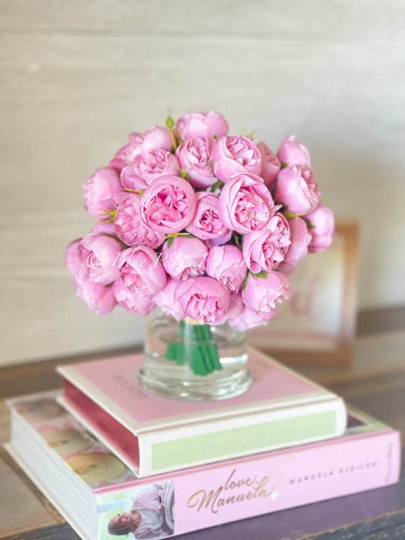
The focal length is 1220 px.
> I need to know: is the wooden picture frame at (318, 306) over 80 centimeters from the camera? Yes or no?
yes
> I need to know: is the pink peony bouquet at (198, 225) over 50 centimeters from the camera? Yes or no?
yes
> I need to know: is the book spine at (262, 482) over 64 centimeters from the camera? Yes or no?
yes
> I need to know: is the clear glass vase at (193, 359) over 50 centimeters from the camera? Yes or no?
yes
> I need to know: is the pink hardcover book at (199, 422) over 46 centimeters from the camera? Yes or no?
yes
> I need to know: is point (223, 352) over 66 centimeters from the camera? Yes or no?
yes
